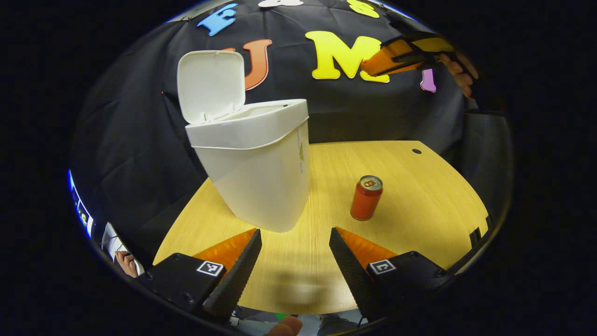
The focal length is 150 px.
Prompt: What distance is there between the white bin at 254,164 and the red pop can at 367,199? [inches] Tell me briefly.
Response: About 9 inches.

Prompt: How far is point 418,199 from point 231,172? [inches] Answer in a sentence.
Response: It comes to 20 inches.

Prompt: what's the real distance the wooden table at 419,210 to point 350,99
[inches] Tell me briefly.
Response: Best guess: 21 inches.

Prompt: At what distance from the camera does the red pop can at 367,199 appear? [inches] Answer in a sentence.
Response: It's 11 inches away.

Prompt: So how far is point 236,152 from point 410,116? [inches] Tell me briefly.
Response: 31 inches

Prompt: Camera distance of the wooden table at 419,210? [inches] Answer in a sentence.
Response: The wooden table at 419,210 sits about 12 inches away.

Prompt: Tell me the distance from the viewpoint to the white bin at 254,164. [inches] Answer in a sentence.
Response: I'd say 8 inches.

